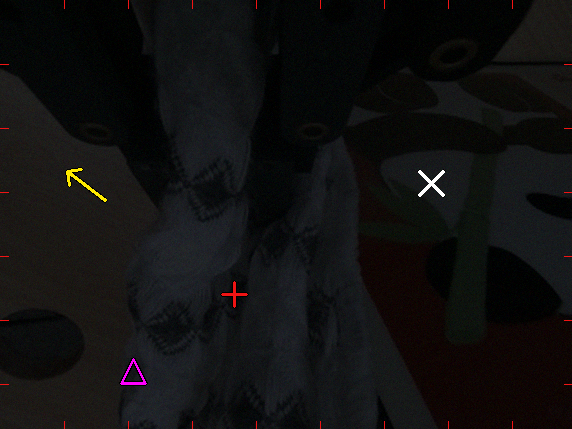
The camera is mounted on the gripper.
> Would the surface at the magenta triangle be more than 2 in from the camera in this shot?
Yes
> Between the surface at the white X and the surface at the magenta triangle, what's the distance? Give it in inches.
Estimated: 4.0 in.
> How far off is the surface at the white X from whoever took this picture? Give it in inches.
I'd say 5.1 in.
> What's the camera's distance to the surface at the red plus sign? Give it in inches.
Maybe 3.4 in.
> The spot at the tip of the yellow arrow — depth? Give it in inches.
Depth: 7.3 in.
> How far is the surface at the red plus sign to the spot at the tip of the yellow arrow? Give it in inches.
About 5.6 in apart.
